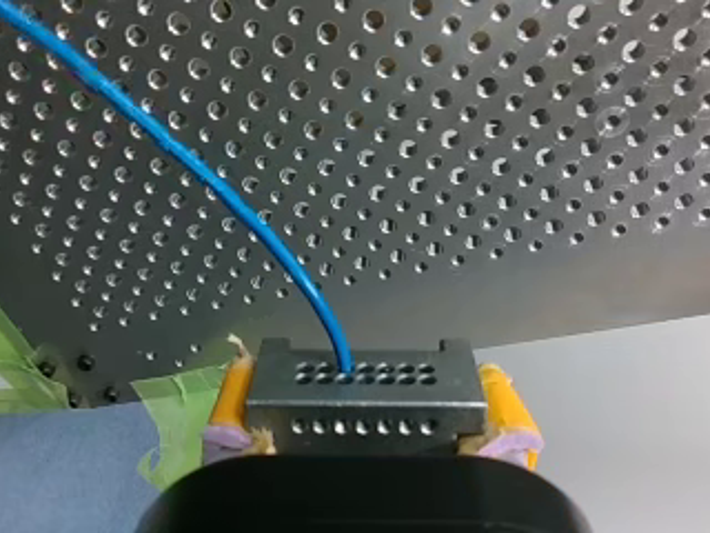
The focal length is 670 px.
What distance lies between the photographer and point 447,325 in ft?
1.255

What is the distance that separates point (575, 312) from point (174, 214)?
8.78 inches

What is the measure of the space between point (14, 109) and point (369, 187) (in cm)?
17.0

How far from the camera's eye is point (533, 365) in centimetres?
42.4

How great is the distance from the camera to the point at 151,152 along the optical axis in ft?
1.069

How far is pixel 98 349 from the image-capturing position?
0.417 m

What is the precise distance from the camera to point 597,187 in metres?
0.321

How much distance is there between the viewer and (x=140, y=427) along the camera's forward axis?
58.3 centimetres

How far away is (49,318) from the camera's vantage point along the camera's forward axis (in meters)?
0.402

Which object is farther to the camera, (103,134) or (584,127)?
(103,134)

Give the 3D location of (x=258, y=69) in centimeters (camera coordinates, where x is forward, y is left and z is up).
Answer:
(29.6, 4.2, 8.6)

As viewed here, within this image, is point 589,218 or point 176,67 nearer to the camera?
point 176,67

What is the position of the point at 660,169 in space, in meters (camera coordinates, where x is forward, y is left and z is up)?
(0.312, -0.142, 0.045)

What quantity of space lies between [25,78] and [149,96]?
5.7cm

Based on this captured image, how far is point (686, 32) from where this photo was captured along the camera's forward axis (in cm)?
27.4

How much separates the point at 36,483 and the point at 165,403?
9.32 inches

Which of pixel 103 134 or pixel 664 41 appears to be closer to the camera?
pixel 664 41
